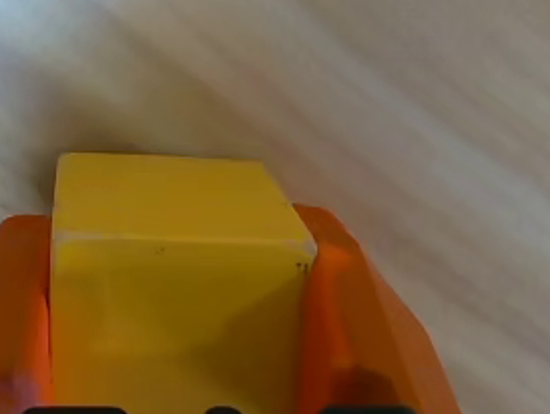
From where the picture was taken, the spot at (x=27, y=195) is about 5.9 inches away.
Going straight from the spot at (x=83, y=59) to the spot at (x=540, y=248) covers 3.9 inches.
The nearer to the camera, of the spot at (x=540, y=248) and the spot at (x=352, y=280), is the spot at (x=352, y=280).
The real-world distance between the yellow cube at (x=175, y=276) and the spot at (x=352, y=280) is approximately 1.0 inches.
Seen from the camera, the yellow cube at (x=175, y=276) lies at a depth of 4.7 inches.
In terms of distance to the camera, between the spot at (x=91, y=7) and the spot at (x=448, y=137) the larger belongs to the spot at (x=448, y=137).
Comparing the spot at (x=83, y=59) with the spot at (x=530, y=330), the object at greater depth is the spot at (x=530, y=330).
